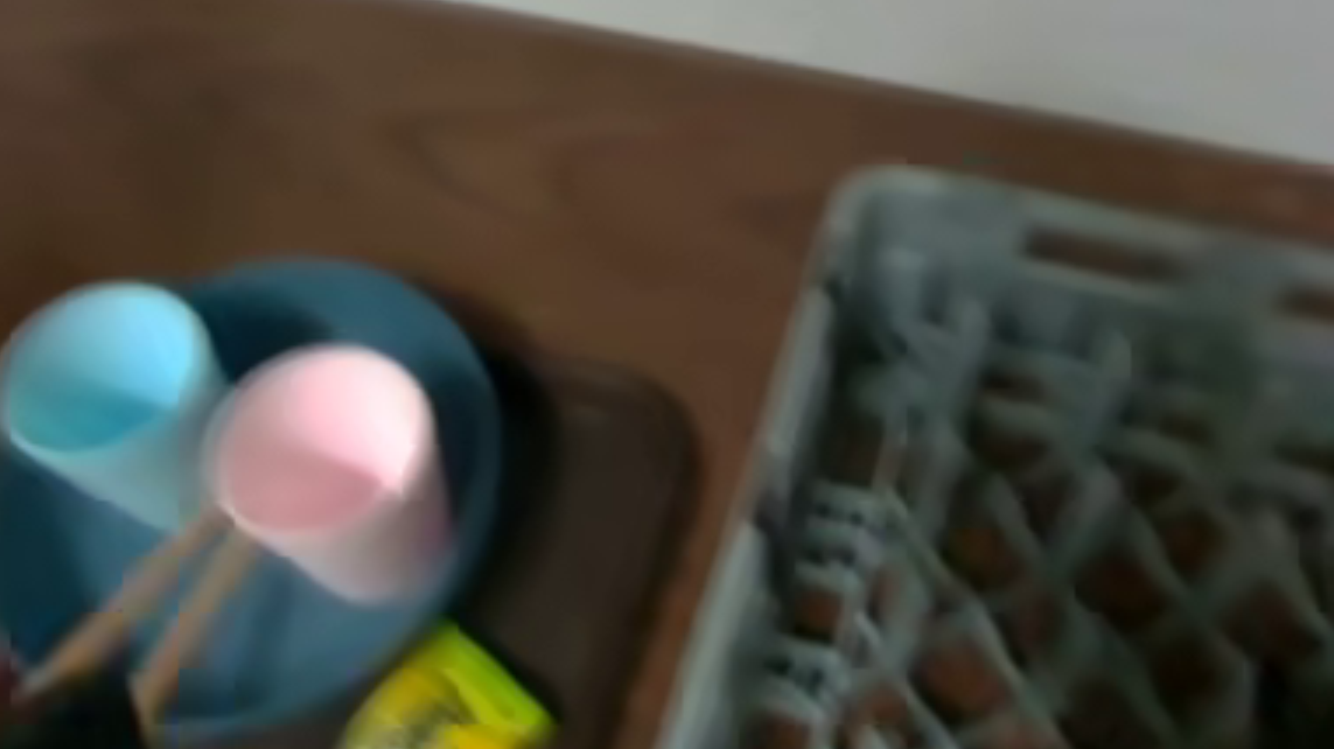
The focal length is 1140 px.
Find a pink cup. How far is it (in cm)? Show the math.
Position in the image: (327, 488)
Opposite edges: (327, 348), (327, 586)
Apparent size = 586 − 348 = 238 px
Physical size ≈ 8.5 cm
Depth = focal length × physical size ÷ apparent size = 1140 × 8.5 ÷ 238 = 40.7 cm
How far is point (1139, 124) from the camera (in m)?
0.572
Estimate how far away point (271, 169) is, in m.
0.604
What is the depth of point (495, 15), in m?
0.662
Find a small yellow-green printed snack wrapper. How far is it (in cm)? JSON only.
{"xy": [446, 729], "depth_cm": 41.8}
